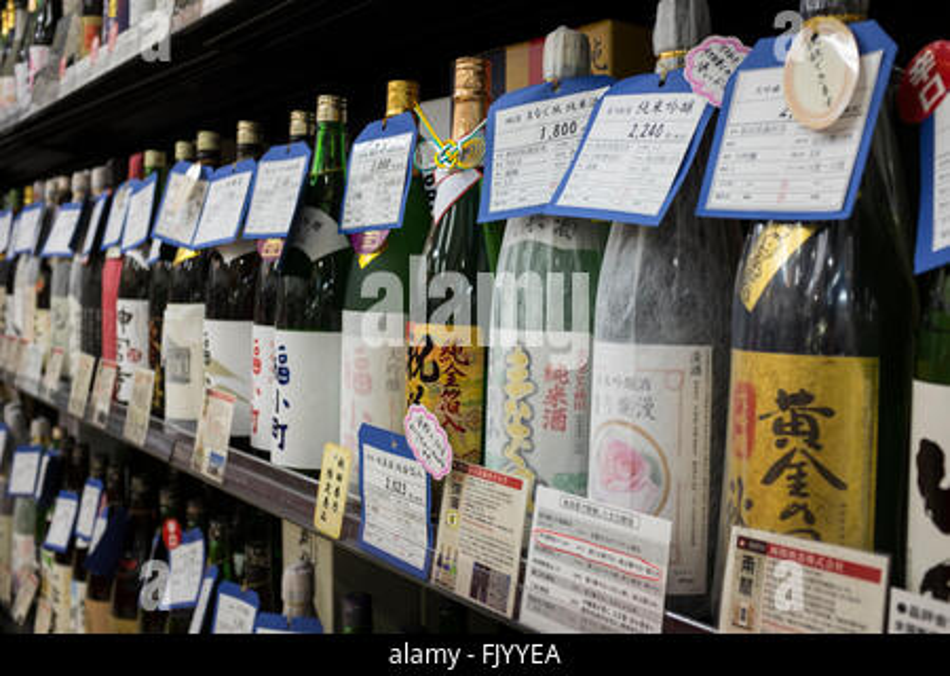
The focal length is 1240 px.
true length of the white paper label located at (655, 444): 17cm.
width of the hanging paper tag located at (788, 146) in scene: 11cm.
the product information card located at (801, 588) length: 9cm.
the gold label located at (803, 446) width estimate: 12cm.
camera-to-gold label located at (803, 446) distance: 77cm.
farther from lens, the dark glass bottle located at (313, 307) or the white paper label located at (655, 444): The dark glass bottle.
real length of the dark glass bottle located at (313, 307): 41cm.
